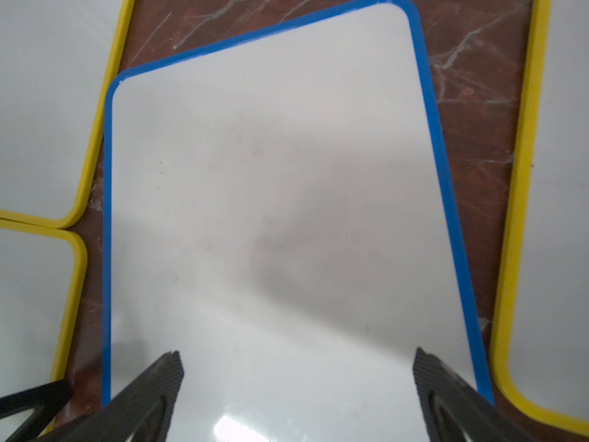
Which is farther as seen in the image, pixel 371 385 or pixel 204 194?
pixel 204 194

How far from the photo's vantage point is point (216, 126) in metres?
0.163

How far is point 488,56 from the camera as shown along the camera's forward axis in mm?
134

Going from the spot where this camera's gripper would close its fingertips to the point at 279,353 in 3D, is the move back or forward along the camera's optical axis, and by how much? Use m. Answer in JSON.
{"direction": "forward", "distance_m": 0.041}

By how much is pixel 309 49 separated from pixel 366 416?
0.196 meters

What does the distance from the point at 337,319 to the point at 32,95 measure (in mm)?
277

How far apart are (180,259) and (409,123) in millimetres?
154

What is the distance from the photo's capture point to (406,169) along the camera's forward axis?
134mm

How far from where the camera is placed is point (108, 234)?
6.69 inches

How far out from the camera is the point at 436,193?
0.128 meters

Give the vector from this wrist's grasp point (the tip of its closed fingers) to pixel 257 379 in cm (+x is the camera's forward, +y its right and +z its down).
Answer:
(4.1, -2.1, 3.0)

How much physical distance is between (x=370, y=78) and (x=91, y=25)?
0.216 m

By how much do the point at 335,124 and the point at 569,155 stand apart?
115 millimetres

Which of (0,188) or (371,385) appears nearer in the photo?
(371,385)

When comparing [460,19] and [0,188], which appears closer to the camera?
[460,19]

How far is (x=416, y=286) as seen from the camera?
12.6 centimetres

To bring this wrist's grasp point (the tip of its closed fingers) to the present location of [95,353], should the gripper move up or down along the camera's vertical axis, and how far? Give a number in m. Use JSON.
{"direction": "down", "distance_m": 0.029}

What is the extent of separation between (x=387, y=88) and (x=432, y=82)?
0.079ft

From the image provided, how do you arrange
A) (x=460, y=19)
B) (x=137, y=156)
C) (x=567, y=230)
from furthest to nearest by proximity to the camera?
(x=137, y=156) → (x=460, y=19) → (x=567, y=230)

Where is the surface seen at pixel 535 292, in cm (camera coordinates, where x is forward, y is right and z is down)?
(11.6, 11.3, 3.1)

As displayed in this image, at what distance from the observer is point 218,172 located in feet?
0.519

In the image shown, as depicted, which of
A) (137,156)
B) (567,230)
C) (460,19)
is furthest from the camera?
(137,156)

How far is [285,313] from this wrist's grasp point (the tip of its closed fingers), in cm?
4.4

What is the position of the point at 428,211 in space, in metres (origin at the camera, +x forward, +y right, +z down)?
(0.129, 0.070, -0.004)

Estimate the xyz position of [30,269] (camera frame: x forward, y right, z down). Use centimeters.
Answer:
(17.7, -18.8, 3.2)

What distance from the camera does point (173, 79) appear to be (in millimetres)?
176

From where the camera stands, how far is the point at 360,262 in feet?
0.438
